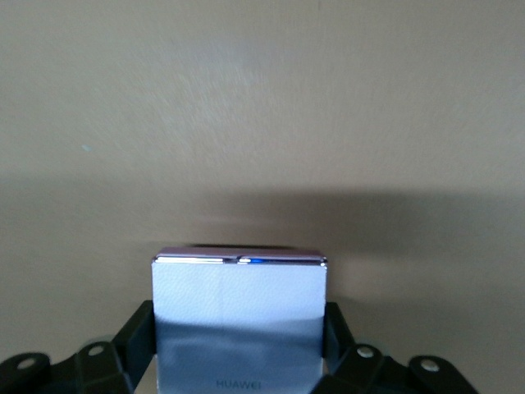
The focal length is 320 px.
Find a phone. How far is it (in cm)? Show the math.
Location: (239, 311)
Edges: (155, 320), (322, 320)
Size in the image = 322 - 155 = 167 px
True size ≈ 7.2 cm
Depth = focal length · true size / size in the image = 320 · 7.2 / 167 = 13.8 cm
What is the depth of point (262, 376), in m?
0.138
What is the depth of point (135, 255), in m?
0.167
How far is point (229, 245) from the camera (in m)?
0.162
